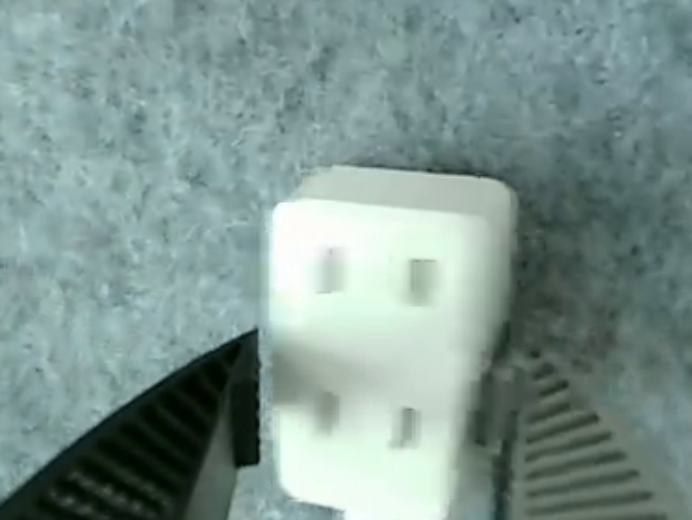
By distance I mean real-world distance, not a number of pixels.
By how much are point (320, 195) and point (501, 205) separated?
0.081 ft

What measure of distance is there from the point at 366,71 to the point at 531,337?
4.8 centimetres

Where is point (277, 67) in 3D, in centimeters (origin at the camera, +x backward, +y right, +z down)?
(-12.8, -1.1, -3.0)

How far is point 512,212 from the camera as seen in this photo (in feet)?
0.392

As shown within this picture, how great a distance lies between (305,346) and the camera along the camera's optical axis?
0.398ft

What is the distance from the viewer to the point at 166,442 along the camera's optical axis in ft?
0.335

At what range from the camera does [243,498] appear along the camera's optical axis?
15.6 centimetres

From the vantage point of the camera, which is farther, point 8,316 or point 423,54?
point 8,316

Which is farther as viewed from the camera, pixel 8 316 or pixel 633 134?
pixel 8 316

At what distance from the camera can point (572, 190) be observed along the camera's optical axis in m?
0.124

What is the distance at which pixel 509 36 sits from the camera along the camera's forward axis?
11.9 cm

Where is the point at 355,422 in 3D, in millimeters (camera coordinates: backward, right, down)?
(-124, 1, 24)

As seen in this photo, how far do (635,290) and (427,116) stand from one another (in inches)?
1.55

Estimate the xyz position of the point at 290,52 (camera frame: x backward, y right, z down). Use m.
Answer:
(-0.127, -0.008, -0.032)

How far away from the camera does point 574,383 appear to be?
0.118 m

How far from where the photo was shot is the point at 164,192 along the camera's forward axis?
0.140 meters

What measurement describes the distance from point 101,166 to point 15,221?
22 mm

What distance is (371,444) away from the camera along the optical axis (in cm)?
12.5

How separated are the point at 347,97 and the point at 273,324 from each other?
3.6 cm

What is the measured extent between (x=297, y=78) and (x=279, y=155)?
1.2 centimetres

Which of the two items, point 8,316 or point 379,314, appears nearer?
point 379,314
